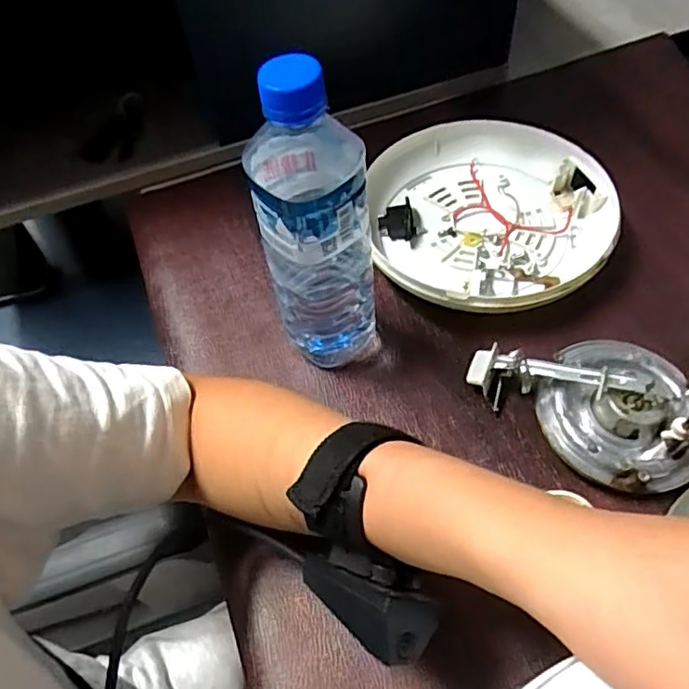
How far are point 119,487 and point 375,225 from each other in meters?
0.32

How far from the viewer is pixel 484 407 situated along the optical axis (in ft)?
1.38

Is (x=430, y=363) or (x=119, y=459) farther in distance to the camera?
(x=430, y=363)

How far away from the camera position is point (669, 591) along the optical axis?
16.1 cm

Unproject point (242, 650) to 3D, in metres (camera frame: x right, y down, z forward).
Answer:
(-0.061, 0.182, 0.345)

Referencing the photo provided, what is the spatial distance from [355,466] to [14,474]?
144 millimetres

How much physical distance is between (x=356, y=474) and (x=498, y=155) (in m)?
0.40

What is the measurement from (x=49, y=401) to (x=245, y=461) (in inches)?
3.74

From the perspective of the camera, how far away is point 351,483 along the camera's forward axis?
0.25m

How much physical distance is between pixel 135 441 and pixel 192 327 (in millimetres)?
203

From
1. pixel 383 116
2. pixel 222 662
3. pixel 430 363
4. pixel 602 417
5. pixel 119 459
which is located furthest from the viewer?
pixel 383 116

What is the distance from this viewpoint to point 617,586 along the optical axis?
0.552 feet

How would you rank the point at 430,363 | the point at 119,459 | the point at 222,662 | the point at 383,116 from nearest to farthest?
the point at 119,459 < the point at 430,363 < the point at 222,662 < the point at 383,116

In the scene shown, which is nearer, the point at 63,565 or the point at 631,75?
the point at 63,565

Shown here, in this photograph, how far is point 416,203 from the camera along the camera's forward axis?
0.54 meters

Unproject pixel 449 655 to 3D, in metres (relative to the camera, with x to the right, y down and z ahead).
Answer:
(0.058, 0.173, 0.328)

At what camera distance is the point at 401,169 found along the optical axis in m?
0.55

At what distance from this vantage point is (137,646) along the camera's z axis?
0.55m

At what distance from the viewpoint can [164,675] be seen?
20.21 inches

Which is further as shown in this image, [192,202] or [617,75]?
[617,75]

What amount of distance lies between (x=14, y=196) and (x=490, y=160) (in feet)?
1.45

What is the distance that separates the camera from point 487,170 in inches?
21.88

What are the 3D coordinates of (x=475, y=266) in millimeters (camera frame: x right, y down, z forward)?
(105, -62, 486)
